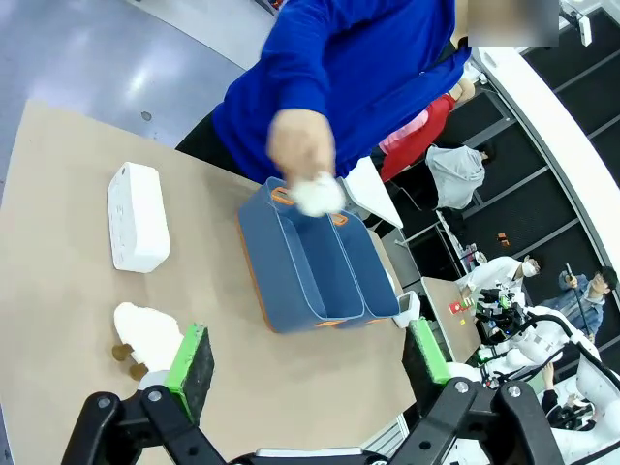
Prompt: Camera distance of the tabletop at pixel (x=58, y=292)? A rough figure will do.
Response: 0.3 meters

Prompt: Which has more distance from the camera: the cream plush toy at pixel (x=148, y=334) or point (x=339, y=307)?
Response: point (x=339, y=307)

Prompt: Tell which is farther away: point (x=412, y=139) or point (x=446, y=158).
Response: point (x=446, y=158)

Prompt: Estimate depth: point (x=485, y=126). A rough figure will do.
Response: 4.3 meters

Prompt: Say how far the cream plush toy at pixel (x=148, y=334) is from point (x=412, y=139). A rough figure will do.
Response: 2.6 meters

